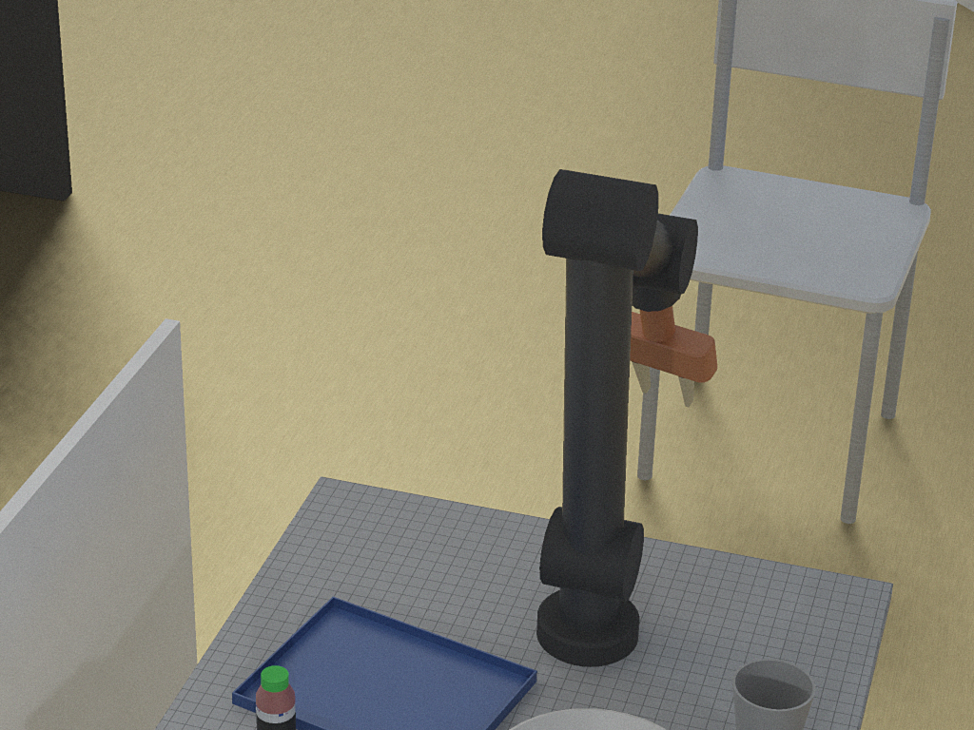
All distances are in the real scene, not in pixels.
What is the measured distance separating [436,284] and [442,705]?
228.8 centimetres

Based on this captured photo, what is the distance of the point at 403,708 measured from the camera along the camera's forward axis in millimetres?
2558

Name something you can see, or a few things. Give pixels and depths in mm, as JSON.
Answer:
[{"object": "bottle", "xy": [275, 701], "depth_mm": 2457}]

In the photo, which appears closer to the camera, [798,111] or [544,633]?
[544,633]

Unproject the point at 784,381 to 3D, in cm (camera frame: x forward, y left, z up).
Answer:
(447.5, -58.8, -3.3)

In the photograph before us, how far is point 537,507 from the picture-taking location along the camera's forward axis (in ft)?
13.37

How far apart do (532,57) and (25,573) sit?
3.48m

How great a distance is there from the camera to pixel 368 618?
2699mm

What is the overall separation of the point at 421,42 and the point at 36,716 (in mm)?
3484

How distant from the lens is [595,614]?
2.62m

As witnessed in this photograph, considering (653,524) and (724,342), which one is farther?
(724,342)

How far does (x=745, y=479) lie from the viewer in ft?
13.68

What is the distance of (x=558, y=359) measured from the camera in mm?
4526

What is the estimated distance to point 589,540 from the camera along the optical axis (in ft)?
8.42

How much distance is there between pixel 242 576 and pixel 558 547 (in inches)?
54.55

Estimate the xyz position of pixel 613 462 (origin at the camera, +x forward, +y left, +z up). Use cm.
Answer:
(250.6, -14.1, -10.8)

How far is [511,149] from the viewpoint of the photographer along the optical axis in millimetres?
5365

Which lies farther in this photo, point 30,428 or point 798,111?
point 798,111
